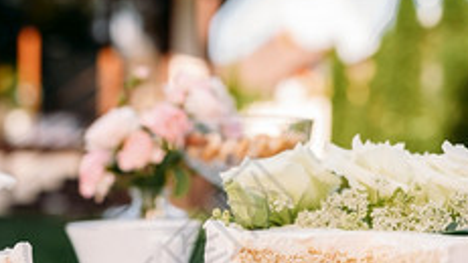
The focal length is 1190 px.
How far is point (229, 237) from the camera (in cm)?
65.0
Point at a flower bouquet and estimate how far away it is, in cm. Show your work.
Location: (154, 142)
Endpoints: (82, 193), (227, 92)
Size in the image = sqrt((227 - 82)**2 + (193 - 92)**2) = 177 px
Actual size ~ 13.2 cm
Depth = focal length * actual size / size in the image = 1190 * 13.2 / 177 = 88.7 cm
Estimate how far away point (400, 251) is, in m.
0.638
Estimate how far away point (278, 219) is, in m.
0.675
